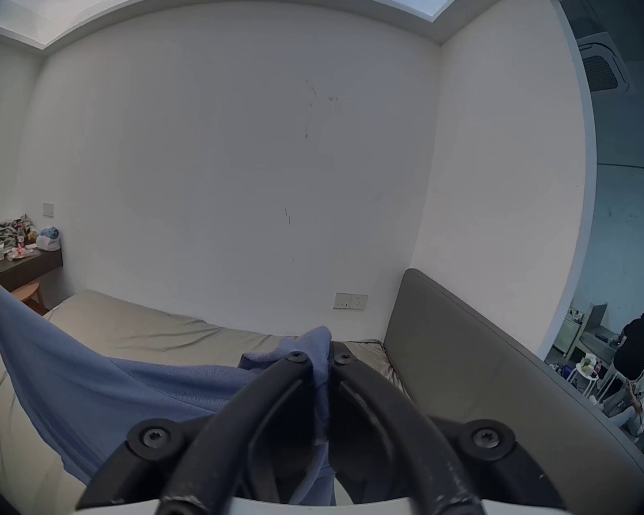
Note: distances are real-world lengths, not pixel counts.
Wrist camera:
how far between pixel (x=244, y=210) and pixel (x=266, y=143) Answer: Roughly 32.9 centimetres
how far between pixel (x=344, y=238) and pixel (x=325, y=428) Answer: Roughly 106.8 centimetres
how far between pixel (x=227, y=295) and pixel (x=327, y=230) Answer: Roughly 64.1 centimetres
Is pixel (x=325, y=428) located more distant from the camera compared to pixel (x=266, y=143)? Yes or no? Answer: No
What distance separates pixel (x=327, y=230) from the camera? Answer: Roughly 111.7 centimetres
